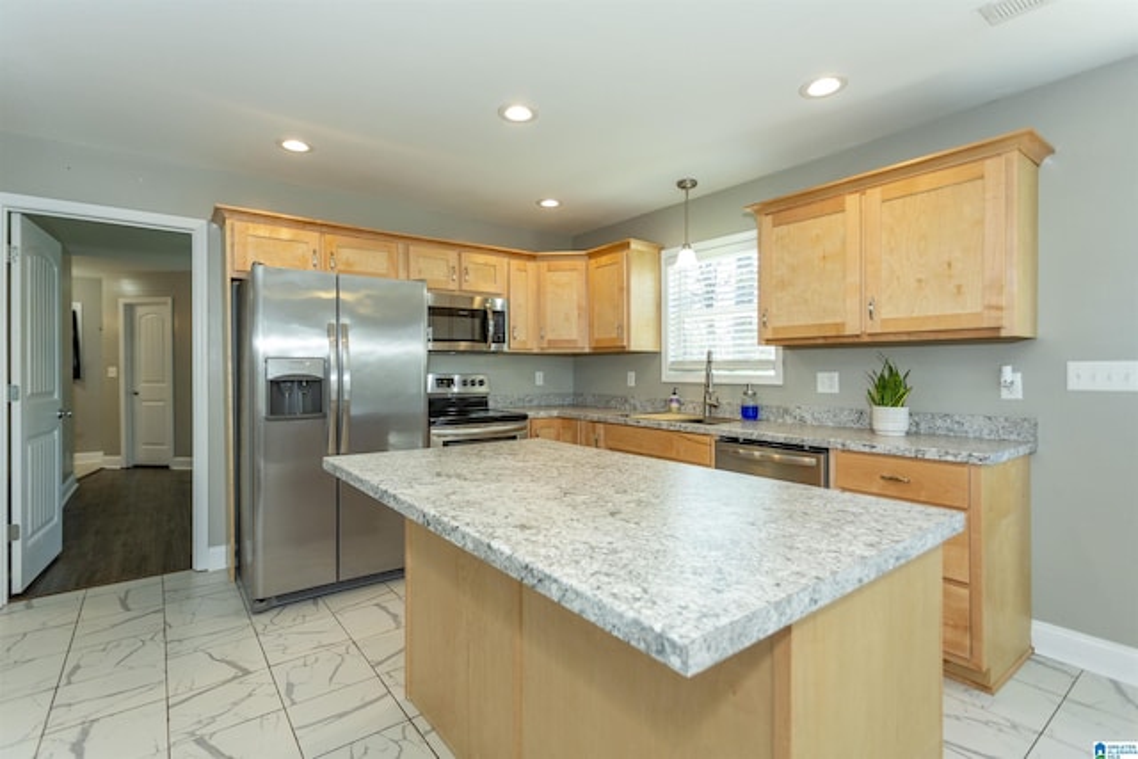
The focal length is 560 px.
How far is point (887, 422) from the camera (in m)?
2.646
